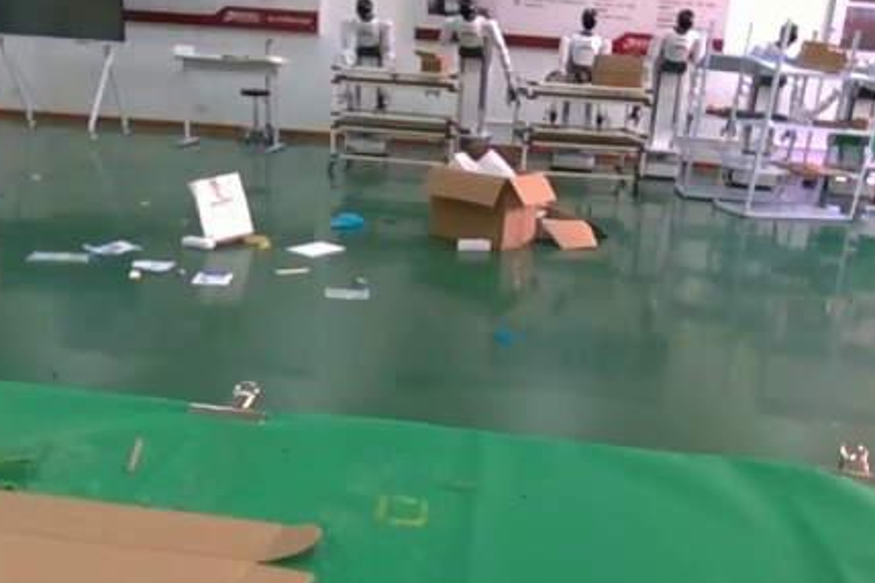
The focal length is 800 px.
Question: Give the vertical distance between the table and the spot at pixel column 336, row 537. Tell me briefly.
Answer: It's 0 millimetres up.

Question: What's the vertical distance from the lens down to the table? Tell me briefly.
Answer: It's 340 millimetres up.

